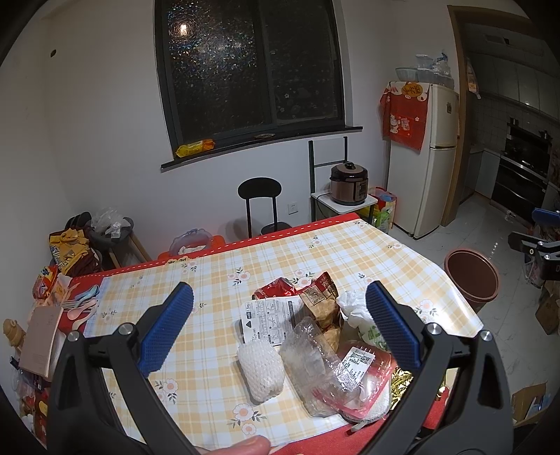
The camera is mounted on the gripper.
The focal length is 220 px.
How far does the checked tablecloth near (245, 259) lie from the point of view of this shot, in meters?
approximately 0.669 meters
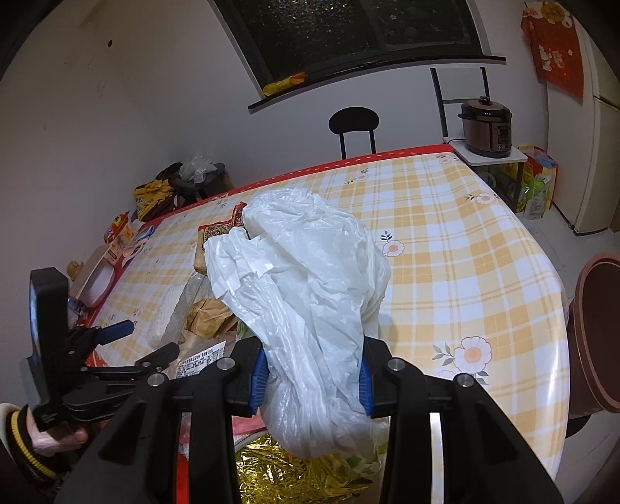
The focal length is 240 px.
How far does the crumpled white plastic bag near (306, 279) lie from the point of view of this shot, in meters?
approximately 0.103 meters
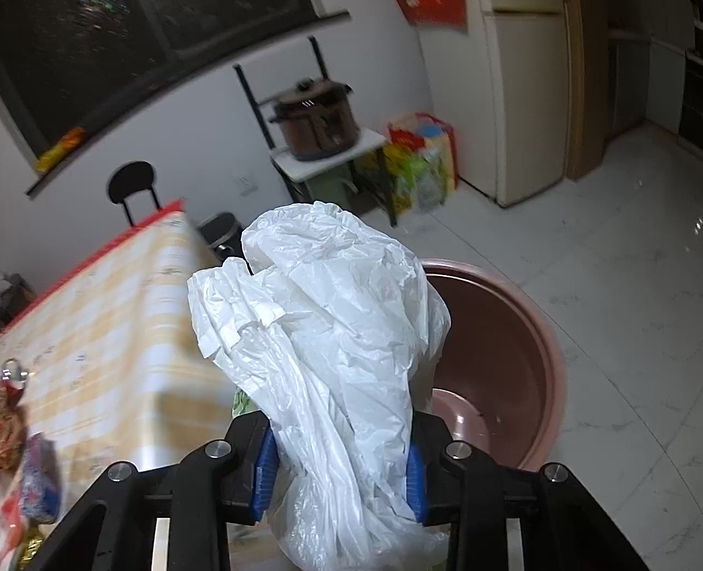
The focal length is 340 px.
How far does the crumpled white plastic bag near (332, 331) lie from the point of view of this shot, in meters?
approximately 0.100 meters
